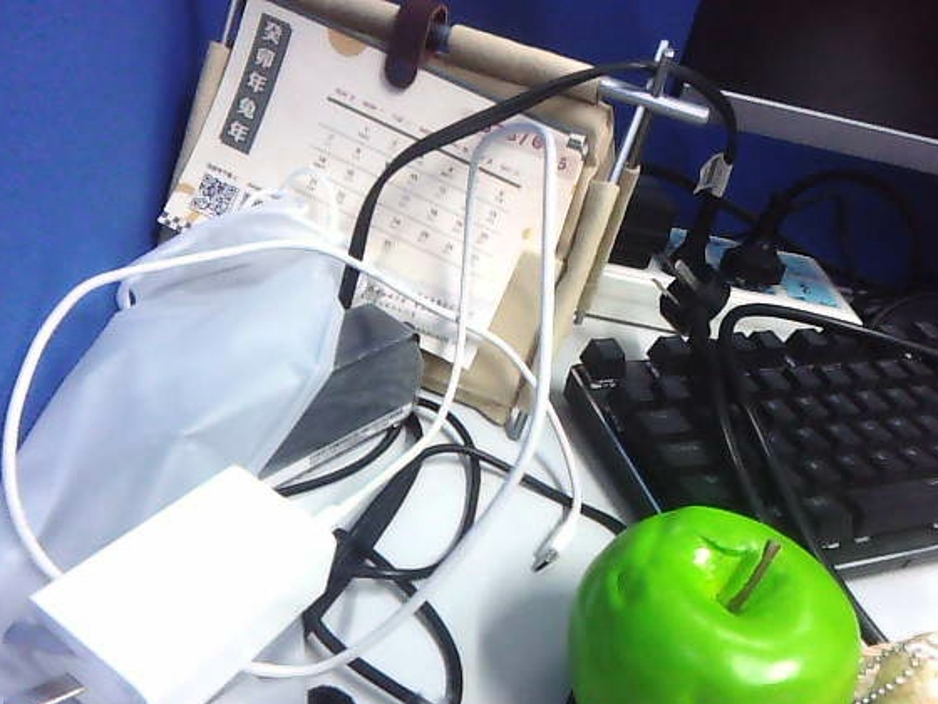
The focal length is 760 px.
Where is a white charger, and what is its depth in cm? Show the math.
Pixel: (176, 622)
Edge pixels: (139, 525), (237, 673)
Span in pixels = √((237 - 139)² + (673 - 525)²) = 178 px
True span ≈ 4.9 cm
Distance = focal length · true span / span in pixels = 760 · 4.9 / 178 = 20.9 cm
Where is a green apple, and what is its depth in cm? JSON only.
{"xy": [711, 672], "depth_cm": 19.3}
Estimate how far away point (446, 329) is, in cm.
35.0
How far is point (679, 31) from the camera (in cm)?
48.5
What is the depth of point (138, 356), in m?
0.275
